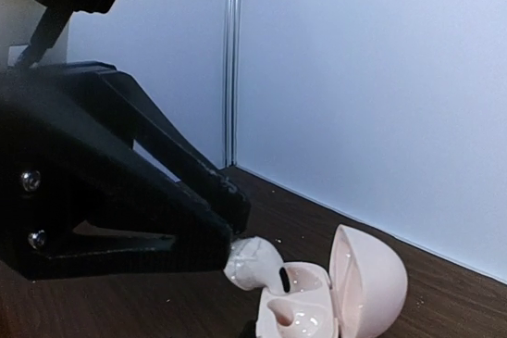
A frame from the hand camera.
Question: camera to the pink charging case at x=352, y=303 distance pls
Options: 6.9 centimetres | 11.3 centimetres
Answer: 6.9 centimetres

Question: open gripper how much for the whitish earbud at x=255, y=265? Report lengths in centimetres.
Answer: 1.7 centimetres

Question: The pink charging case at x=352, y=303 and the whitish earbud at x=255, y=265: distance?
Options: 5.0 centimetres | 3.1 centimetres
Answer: 3.1 centimetres

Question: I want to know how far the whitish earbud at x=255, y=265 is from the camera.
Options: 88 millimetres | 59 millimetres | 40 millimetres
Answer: 88 millimetres

